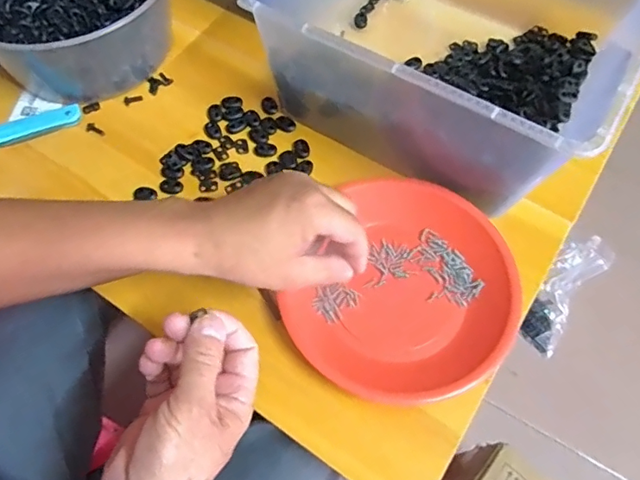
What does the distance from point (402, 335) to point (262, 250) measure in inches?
6.28

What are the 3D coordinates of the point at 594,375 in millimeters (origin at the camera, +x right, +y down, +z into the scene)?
(678, 337, 1282)

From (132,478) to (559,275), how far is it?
31.67 inches

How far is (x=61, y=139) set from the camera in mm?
503

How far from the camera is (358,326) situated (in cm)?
42.5

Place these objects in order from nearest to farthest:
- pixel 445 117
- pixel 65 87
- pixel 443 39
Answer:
pixel 445 117 < pixel 65 87 < pixel 443 39

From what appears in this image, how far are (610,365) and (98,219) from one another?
4.332 ft

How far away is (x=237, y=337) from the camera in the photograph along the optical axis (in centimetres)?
34.2

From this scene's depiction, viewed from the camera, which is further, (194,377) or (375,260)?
(375,260)

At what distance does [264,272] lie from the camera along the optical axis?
1.090ft

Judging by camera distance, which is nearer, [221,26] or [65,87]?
[65,87]

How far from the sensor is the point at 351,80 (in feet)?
1.73

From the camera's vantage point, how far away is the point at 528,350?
1421mm

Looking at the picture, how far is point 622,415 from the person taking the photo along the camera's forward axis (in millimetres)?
1170

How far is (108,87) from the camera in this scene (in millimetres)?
515

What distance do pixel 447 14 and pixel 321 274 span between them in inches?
15.79

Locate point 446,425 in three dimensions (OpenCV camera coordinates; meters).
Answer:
(0.096, 0.142, 0.391)

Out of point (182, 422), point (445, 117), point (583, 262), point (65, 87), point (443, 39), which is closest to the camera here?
point (182, 422)

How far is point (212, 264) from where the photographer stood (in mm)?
326

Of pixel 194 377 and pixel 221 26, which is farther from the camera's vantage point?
pixel 221 26

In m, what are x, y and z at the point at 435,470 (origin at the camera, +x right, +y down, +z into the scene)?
(0.085, 0.170, 0.376)

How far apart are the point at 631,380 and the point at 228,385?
120.9 cm

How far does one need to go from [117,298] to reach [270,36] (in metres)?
0.28
